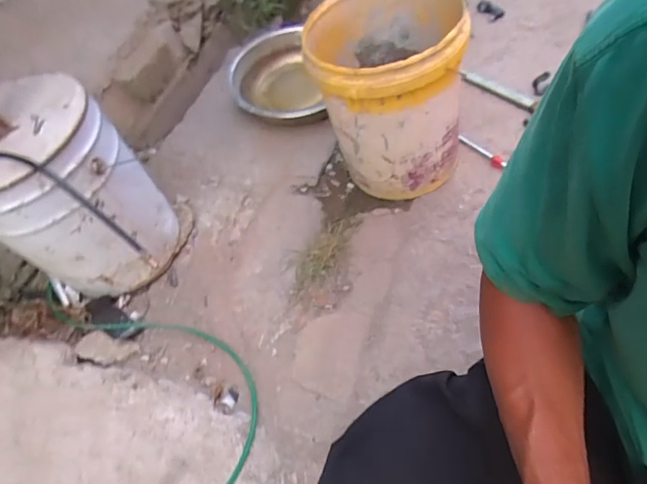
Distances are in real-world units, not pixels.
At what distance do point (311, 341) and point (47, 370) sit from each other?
18.21 inches

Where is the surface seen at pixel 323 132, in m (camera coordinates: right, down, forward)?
(0.001, -0.286, 1.196)

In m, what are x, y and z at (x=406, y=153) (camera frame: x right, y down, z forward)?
(0.172, -0.183, 0.937)

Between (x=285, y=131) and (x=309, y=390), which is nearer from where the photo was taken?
(x=309, y=390)

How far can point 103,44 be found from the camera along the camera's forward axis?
134.5 cm

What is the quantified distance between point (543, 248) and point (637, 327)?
75 mm

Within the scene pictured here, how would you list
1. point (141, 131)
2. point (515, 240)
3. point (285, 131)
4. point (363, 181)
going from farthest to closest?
1. point (141, 131)
2. point (285, 131)
3. point (363, 181)
4. point (515, 240)

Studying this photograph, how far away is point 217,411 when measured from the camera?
0.81m

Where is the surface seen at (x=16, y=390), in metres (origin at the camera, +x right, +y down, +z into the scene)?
(-0.507, 0.244, 0.788)

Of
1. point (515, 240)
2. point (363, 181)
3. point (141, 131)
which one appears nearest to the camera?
point (515, 240)

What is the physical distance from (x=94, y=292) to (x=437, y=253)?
0.72 m

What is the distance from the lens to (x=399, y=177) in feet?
3.27

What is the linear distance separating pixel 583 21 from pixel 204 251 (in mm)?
1311

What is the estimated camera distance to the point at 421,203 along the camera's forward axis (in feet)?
3.44

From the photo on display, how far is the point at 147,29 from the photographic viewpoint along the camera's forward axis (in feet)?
4.55

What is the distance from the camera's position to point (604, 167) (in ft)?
0.79

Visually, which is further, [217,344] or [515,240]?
[217,344]

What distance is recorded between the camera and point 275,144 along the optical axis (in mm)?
1180

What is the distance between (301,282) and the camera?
3.178 ft

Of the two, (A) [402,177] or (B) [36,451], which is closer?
(B) [36,451]

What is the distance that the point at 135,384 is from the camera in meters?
0.83

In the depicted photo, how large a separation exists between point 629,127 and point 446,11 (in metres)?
0.93

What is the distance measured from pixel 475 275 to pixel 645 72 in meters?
0.74
